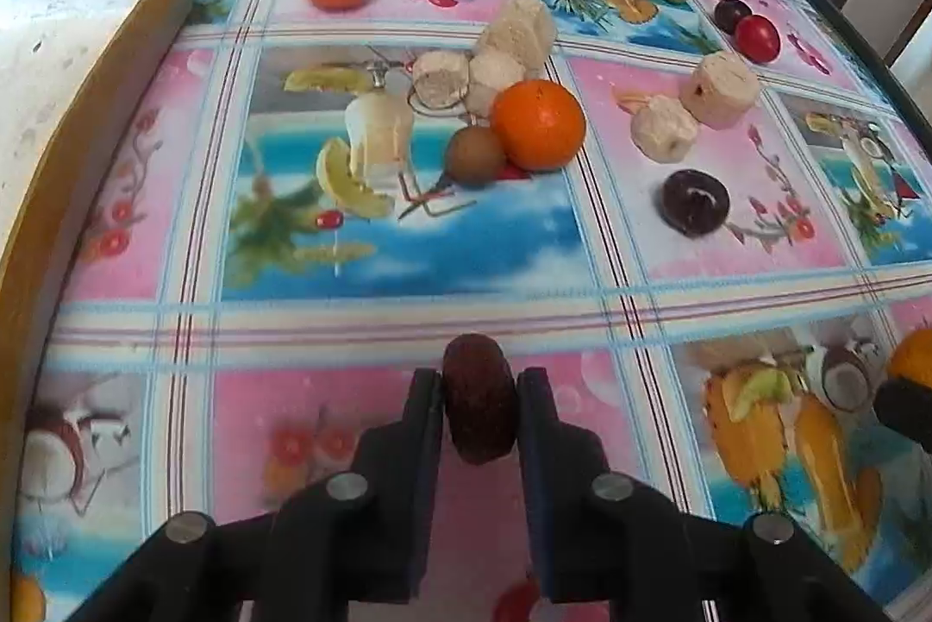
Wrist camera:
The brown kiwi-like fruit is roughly 21 mm across.
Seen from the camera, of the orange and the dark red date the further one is the orange.
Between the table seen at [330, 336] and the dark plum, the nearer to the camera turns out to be the table.
